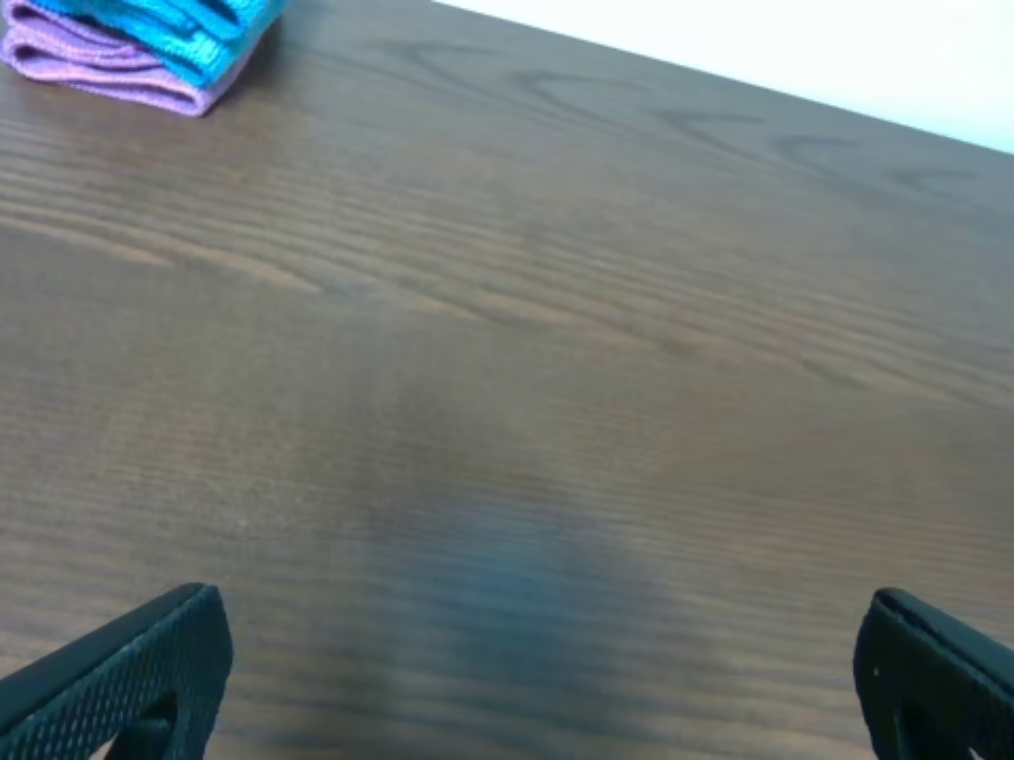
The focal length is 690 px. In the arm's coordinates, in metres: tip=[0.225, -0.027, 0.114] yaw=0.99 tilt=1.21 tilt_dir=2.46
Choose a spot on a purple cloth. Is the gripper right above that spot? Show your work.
Purple cloth: at (55, 49)
Spot straight below the gripper: below the image
Offset right in the image ≈ -0.224 m
Offset up in the image ≈ 0.311 m
Image right, in the arm's axes = (cos(yaw), sin(yaw)) = (cos(0.99), sin(0.99)) = (0.549, 0.836)
Image up, in the arm's axes = (-sin(yaw), cos(yaw)) = (-0.836, 0.549)
Move = offset right × image right + offset up × image up = -0.224 × (0.549, 0.836) + 0.311 × (-0.836, 0.549) = (-0.383, -0.017) m
Target = tip + move = (0.225, -0.027) + (-0.383, -0.017) = (-0.158, -0.044) m
Distance to move = √((-0.383)² + (-0.017)²) = 0.383 m
Lined up (within 0.02 m)? 0.383 ≥ 0.02, so no
